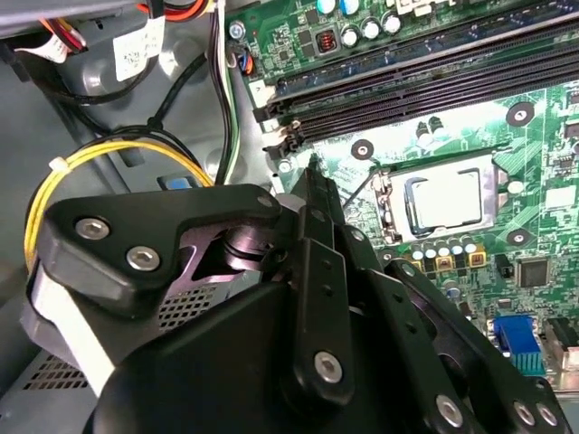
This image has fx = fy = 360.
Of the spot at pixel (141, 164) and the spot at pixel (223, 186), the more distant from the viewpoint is the spot at pixel (141, 164).
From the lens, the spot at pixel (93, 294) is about 6.8 cm away.
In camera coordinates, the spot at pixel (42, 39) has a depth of 12.4 cm.
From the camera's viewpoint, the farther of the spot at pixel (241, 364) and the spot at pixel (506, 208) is the spot at pixel (506, 208).
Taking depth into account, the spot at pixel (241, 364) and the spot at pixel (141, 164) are 19.7 cm apart.
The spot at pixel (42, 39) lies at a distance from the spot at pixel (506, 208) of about 22.7 cm.
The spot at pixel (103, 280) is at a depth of 6.6 cm.
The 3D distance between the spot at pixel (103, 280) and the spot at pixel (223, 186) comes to 5.1 cm.
